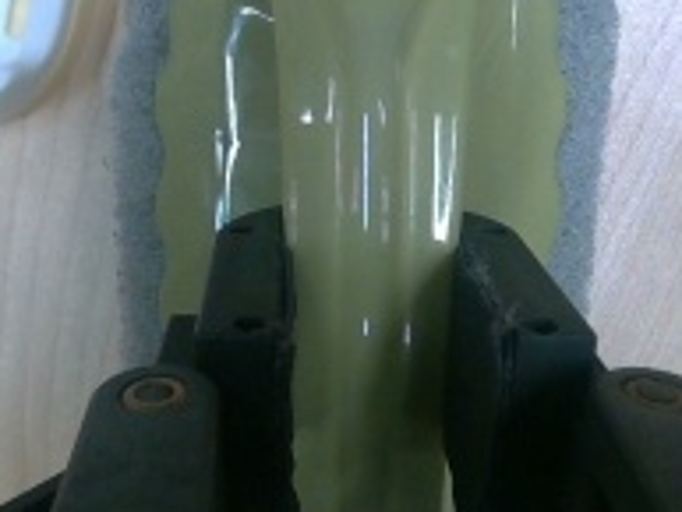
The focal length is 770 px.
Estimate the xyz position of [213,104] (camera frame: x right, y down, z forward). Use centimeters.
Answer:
(-1.9, -2.2, 11.1)

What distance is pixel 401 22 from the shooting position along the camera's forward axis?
0.092 metres

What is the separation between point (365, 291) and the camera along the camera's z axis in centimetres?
9.3

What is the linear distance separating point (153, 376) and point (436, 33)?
0.052 m

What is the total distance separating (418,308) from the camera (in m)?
0.095

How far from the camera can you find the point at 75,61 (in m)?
0.180

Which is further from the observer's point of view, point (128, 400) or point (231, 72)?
point (231, 72)

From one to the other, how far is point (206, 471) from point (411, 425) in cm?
3.9

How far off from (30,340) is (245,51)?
0.414 feet

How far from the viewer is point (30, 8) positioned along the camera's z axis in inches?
6.45

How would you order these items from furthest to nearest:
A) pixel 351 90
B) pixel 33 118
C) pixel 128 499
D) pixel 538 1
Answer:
pixel 33 118
pixel 538 1
pixel 351 90
pixel 128 499

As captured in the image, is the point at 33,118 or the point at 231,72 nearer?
the point at 231,72

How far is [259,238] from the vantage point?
9.6 centimetres

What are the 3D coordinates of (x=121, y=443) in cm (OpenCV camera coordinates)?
(-1.9, 1.6, 6.5)

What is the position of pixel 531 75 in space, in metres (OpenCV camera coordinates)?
(0.028, -0.026, 0.114)

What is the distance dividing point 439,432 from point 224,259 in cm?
3.5

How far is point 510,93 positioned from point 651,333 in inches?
3.93

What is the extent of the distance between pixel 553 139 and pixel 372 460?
5.7cm

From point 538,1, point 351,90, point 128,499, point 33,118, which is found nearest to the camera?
point 128,499

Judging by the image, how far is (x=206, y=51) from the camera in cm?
10.9

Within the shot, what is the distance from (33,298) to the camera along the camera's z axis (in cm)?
19.5

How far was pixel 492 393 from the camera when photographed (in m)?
0.080

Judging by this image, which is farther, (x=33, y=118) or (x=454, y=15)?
(x=33, y=118)
